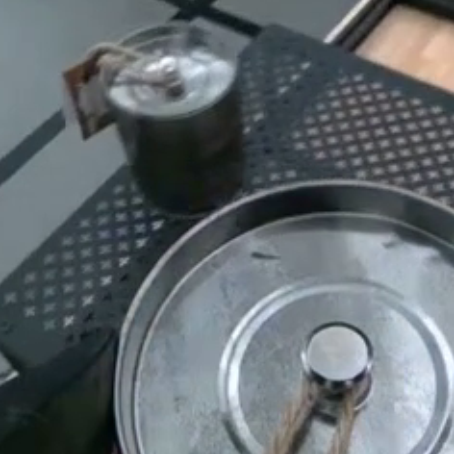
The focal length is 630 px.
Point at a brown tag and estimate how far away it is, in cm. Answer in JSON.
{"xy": [85, 108], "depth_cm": 36.2}
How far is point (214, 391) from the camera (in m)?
0.107
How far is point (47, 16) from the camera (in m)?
2.116
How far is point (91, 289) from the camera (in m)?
0.368
